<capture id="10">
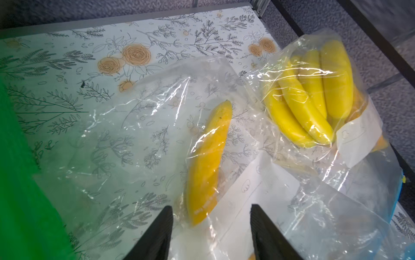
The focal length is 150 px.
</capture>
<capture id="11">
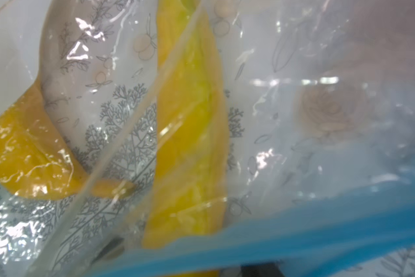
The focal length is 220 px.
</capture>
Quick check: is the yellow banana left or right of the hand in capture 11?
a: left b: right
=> a: left
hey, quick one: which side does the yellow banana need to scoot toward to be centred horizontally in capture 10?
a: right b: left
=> b: left
